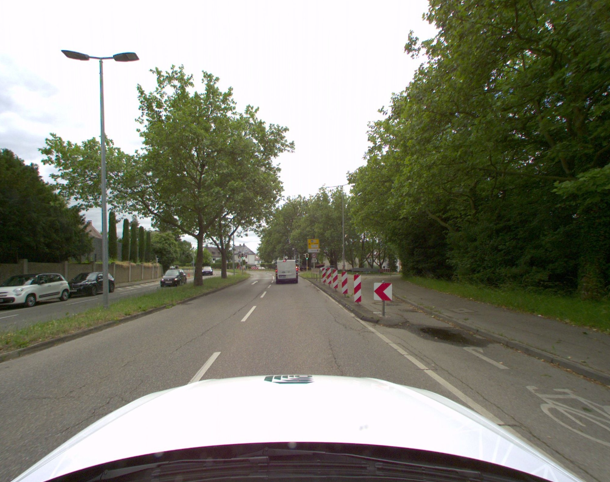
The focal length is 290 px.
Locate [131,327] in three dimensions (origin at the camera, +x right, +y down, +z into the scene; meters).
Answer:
(-4.70, 2.28, 7.43)

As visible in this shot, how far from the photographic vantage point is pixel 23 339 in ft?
17.2

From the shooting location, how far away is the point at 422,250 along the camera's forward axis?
2313cm

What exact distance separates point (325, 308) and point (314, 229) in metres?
46.3

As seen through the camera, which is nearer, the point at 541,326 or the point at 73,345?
the point at 73,345

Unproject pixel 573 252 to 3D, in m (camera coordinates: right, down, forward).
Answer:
(8.93, 0.42, 10.56)

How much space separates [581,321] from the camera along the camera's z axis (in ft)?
22.4

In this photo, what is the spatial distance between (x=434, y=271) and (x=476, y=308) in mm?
14898

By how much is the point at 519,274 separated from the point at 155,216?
22.2 m

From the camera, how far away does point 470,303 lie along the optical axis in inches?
403

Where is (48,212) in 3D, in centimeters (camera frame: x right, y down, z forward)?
(-1827, -198, 1968)

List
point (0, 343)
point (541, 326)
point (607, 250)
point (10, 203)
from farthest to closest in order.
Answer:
point (10, 203) → point (607, 250) → point (541, 326) → point (0, 343)

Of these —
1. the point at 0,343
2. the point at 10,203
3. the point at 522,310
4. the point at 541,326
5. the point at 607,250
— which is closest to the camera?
the point at 0,343

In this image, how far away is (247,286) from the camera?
73.8 ft

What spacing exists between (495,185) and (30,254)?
32247mm

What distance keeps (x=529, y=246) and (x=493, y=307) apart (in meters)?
4.19

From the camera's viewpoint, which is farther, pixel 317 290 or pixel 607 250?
pixel 317 290

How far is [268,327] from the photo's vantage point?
282 inches

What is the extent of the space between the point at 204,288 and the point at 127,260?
2626 cm

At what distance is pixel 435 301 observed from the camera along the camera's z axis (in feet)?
36.9

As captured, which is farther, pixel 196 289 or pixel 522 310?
pixel 196 289

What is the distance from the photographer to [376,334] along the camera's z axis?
21.1ft

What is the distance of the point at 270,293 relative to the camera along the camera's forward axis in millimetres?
16280
